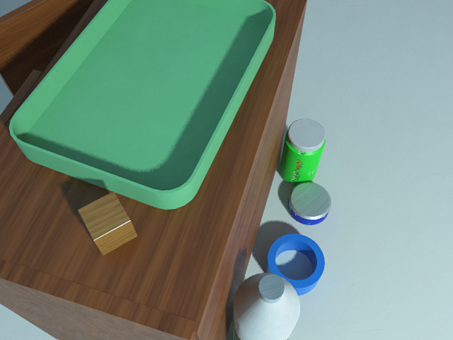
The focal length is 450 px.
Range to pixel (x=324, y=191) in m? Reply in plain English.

It's about 0.908m away.

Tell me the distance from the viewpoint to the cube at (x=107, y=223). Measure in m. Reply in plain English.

The depth is 0.412m.

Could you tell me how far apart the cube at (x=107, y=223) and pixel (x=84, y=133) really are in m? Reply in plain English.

I'd say 0.142m.

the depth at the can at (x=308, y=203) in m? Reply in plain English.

It's roughly 0.894m from the lens.

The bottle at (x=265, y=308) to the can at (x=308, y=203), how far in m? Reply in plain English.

Roughly 0.383m.

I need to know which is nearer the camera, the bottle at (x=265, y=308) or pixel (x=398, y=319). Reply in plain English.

Going with the bottle at (x=265, y=308).

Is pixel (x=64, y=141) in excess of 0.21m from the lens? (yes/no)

yes

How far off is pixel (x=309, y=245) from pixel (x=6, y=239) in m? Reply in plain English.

They're about 0.543m apart.

